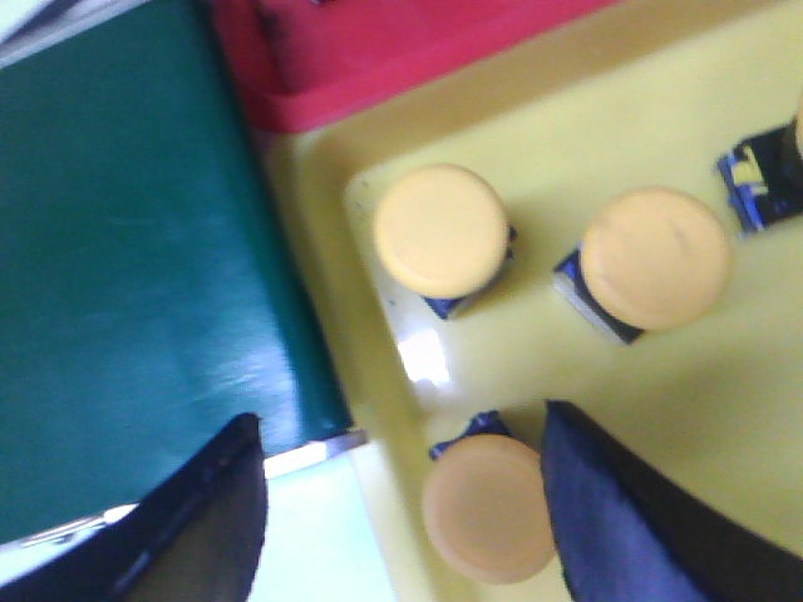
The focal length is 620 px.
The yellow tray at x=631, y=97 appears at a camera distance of twenty-five centimetres.
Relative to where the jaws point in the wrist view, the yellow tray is five centimetres up.
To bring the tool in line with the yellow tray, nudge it right.
